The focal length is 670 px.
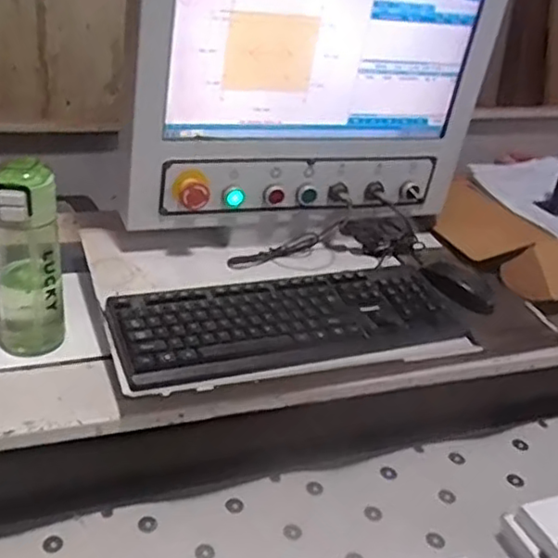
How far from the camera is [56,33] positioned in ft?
5.733

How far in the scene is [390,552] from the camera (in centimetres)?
74.8

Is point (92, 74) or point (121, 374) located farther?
point (92, 74)

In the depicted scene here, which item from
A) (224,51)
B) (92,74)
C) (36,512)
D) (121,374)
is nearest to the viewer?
(121,374)

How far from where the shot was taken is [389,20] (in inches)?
33.10

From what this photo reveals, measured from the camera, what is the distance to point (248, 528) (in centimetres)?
74.2

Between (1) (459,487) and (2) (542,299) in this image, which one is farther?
(2) (542,299)

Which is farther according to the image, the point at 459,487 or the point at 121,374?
the point at 459,487

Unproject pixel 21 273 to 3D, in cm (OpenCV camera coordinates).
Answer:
(-28.8, -0.5, 72.9)

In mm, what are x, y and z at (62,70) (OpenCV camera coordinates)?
(-605, -582, 1793)

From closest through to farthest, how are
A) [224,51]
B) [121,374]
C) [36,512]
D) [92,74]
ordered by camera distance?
1. [121,374]
2. [224,51]
3. [36,512]
4. [92,74]

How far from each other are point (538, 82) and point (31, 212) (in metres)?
2.150

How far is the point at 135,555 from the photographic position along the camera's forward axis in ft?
2.278

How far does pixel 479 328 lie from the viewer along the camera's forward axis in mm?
903

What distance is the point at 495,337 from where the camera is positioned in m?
0.895

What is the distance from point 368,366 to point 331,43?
403 millimetres

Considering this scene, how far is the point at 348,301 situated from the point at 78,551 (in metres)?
0.422

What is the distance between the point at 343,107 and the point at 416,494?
19.67 inches

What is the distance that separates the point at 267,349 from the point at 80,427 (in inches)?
8.56

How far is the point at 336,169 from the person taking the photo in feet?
3.030

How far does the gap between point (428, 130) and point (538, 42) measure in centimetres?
143.1

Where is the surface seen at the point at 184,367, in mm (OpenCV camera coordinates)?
(-100, 94, 710)

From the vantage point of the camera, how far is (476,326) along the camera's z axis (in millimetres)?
905
